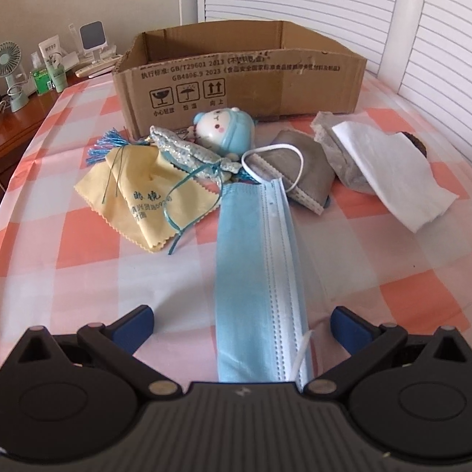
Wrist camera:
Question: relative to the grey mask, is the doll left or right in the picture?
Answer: left

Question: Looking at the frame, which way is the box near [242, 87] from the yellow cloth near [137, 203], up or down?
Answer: up

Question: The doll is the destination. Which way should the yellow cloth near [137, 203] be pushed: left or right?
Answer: right

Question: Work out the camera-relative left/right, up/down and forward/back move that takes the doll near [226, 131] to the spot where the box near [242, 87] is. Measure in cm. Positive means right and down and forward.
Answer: 1.2, -6.2, 3.2

